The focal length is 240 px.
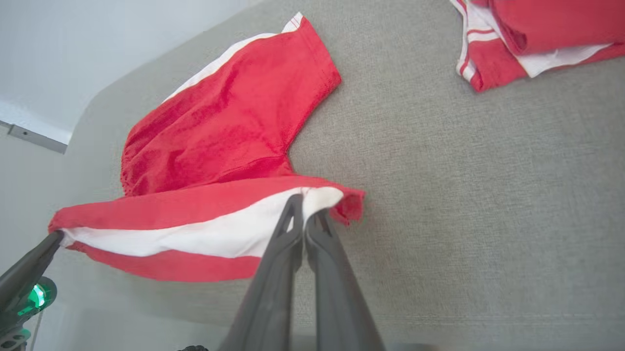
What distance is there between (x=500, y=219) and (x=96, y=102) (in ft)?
2.421

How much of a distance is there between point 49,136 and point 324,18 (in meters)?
1.415

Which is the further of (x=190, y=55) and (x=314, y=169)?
(x=190, y=55)

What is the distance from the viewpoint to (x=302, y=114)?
0.253m

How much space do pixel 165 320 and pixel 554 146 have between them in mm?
442

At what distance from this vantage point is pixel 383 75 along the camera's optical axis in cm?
24.3

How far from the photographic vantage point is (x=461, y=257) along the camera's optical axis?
0.186 meters

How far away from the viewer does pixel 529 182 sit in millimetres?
178

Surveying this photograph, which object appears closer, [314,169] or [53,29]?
[314,169]

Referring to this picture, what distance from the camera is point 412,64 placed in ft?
0.769

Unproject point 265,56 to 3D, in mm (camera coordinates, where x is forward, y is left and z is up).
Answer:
(270, 55, 158)

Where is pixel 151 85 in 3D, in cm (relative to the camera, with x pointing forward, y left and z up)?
(42.3, 29.4, 19.8)

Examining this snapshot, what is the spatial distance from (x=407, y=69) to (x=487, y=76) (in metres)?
0.071

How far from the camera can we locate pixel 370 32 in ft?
0.878

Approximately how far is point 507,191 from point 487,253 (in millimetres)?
51

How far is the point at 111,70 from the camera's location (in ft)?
2.385

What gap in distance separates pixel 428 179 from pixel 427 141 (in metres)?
0.035

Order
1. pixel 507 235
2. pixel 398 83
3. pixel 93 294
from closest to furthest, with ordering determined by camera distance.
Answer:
pixel 507 235 < pixel 398 83 < pixel 93 294

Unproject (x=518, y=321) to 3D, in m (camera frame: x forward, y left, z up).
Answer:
(0.164, -0.147, -0.091)

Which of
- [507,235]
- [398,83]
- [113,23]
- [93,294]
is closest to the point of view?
[507,235]

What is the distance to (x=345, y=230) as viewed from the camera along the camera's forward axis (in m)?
0.220

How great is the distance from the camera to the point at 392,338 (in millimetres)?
191

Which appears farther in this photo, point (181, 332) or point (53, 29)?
point (53, 29)
